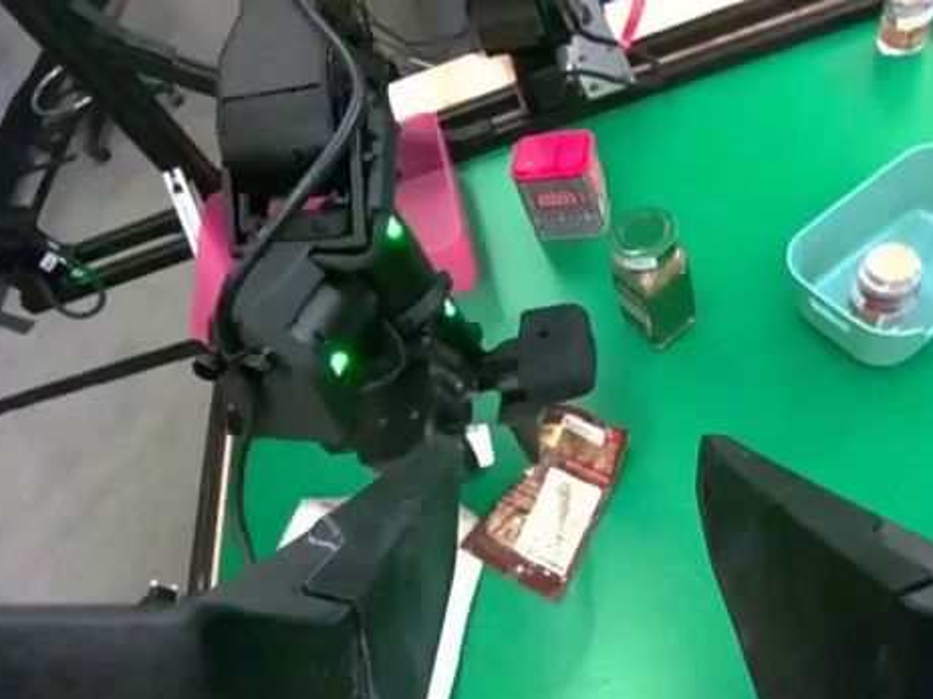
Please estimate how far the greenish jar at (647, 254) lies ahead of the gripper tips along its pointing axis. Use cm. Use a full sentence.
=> The forward offset of the greenish jar at (647, 254) from the gripper's fingertips along the approach axis is 31.7 centimeters.
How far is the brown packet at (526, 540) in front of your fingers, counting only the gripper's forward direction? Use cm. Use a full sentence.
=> Looking down the gripper's axis, the fingertips are behind the brown packet at (526, 540) by 26.8 centimeters.
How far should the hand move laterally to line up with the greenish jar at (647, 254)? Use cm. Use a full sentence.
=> With respect to the gripper tips, the lateral displacement of the greenish jar at (647, 254) is 6.3 centimeters to the right.
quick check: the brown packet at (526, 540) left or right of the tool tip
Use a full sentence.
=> To grasp the brown packet at (526, 540), the jaws have to slide left.
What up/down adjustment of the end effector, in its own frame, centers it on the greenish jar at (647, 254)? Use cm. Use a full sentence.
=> The gripper's vertical error to the greenish jar at (647, 254), expressed in its own frame, is 2.9 centimeters down.
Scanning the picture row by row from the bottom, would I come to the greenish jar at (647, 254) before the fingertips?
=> No.
